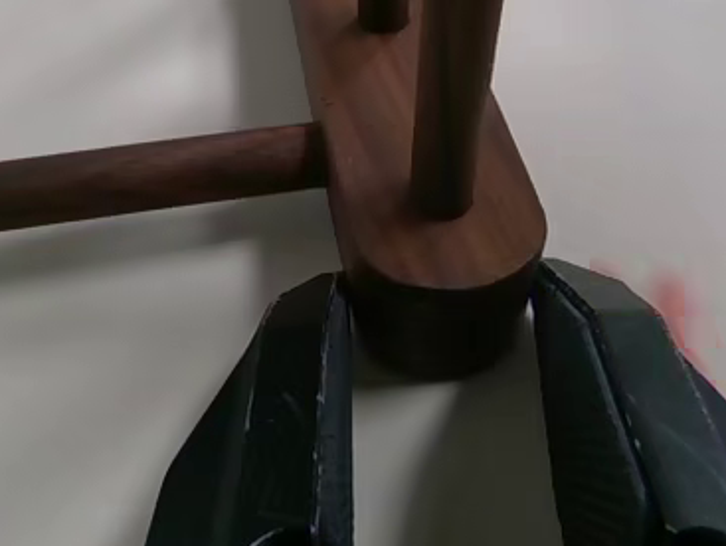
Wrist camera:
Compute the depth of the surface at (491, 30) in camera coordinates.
7.5 centimetres

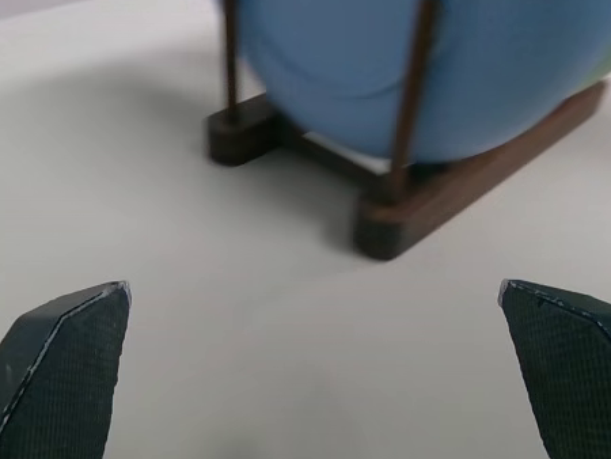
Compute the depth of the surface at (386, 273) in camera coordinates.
19.6 centimetres

